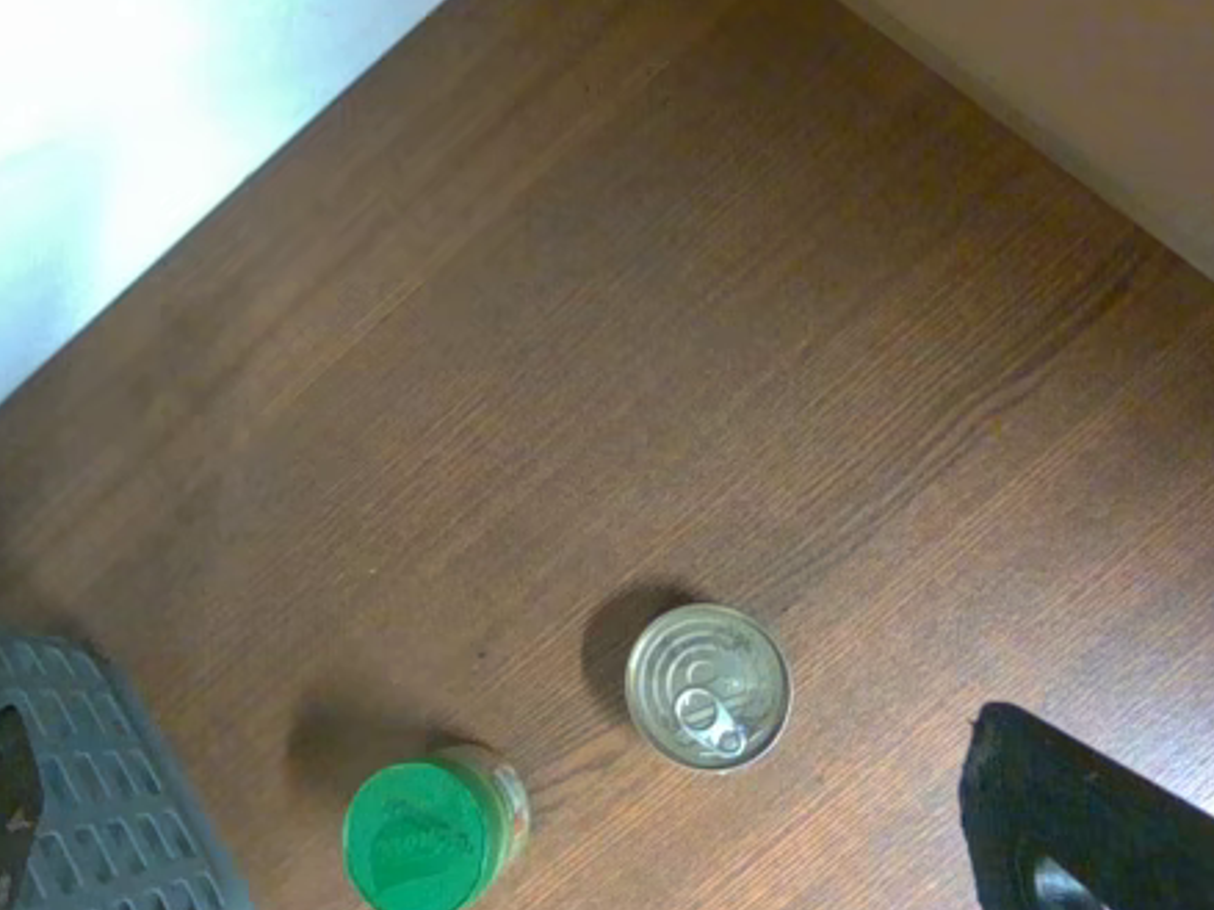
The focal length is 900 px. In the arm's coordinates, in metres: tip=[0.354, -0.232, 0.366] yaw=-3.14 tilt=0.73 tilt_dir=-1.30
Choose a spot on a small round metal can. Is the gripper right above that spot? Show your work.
Small round metal can: at (706, 687)
Spot straight below the gripper: (678, 688)
Error right in the image ≈ 0.013 m
Error up in the image ≈ 0.001 m
Image right, in the arm's axes = (cos(yaw), sin(yaw)) = (cos(-3.14), sin(-3.14)) = (-1.000, -0.002)
Image up, in the arm's axes = (-sin(yaw), cos(yaw)) = (0.002, -1.000)
Move = error right · image right + error up · image up = 0.013 · (-1.000, -0.002) + 0.001 · (0.002, -1.000) = (-0.013, -0.001) m
Goal = tip + move = (0.354, -0.232) + (-0.013, -0.001) = (0.341, -0.233) m
Distance to move = √((-0.013)² + (-0.001)²) = 0.013 m
Lined up (within 0.02 m)? 0.013 < 0.02, so yes
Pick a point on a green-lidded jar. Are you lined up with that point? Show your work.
Green-lidded jar: at (427, 836)
Spot straight below the gripper: (678, 688)
Error right in the image ≈ -0.104 m
Error up in the image ≈ -0.061 m
Image right, in the arm's axes = (cos(yaw), sin(yaw)) = (cos(-3.14), sin(-3.14)) = (-1.000, -0.002)
Image up, in the arm's axes = (-sin(yaw), cos(yaw)) = (0.002, -1.000)
Move = error right · image right + error up · image up = -0.104 · (-1.000, -0.002) + (-0.061) · (0.002, -1.000) = (0.104, 0.061) m
Goal = tip + move = (0.354, -0.232) + (0.104, 0.061) = (0.458, -0.171) m
Distance to move = √(0.104² + 0.061²) = 0.121 m
Lined up (within 0.02 m)? 0.121 ≥ 0.02, so no
